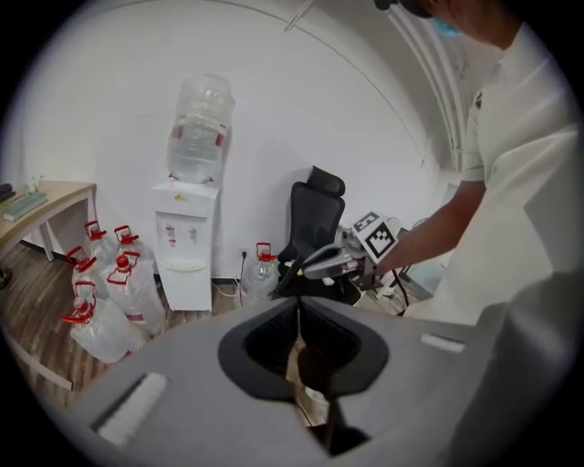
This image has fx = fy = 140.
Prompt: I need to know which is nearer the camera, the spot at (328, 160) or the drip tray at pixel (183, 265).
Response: the drip tray at pixel (183, 265)

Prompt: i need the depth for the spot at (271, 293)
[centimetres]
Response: around 91.4 cm

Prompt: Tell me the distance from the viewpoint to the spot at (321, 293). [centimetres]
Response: around 81.2 cm

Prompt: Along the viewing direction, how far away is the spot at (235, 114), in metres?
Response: around 0.599 m

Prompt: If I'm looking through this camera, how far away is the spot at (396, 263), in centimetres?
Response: around 25.0 cm

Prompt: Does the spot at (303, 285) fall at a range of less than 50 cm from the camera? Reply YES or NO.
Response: NO

